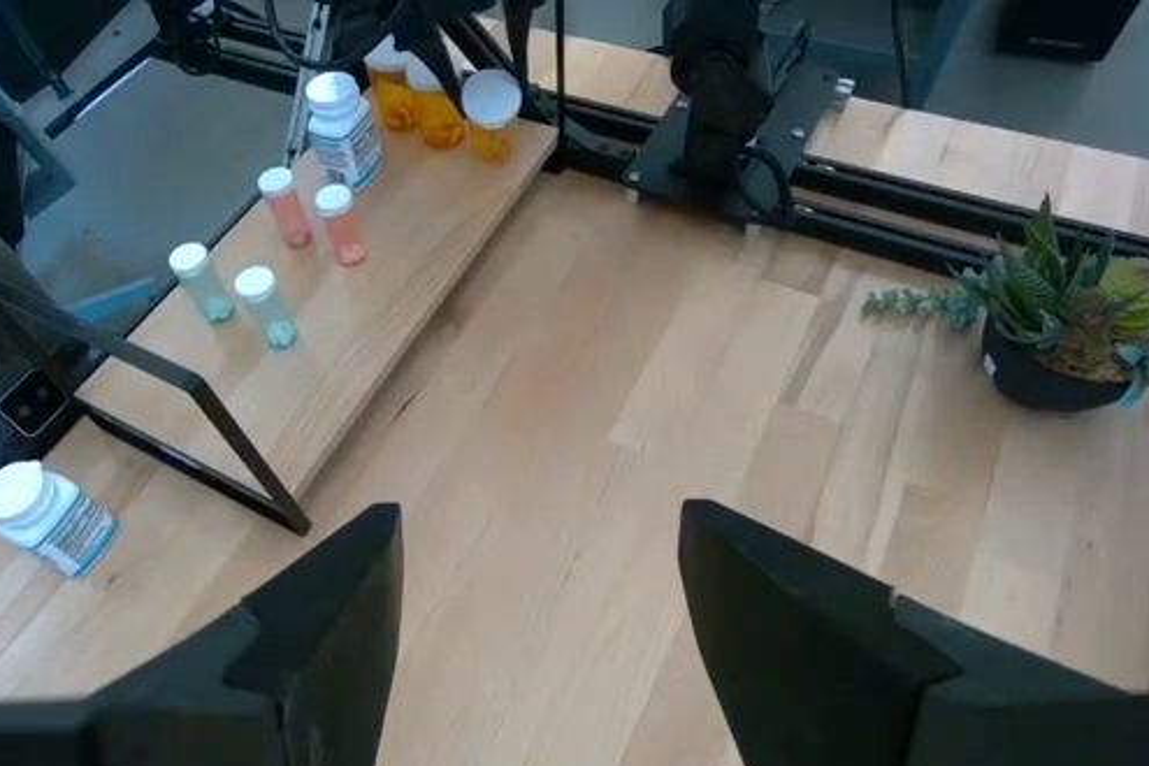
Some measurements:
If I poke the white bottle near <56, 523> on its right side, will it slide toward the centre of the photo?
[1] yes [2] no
[2]

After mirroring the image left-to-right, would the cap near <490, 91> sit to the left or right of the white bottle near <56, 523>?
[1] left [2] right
[1]

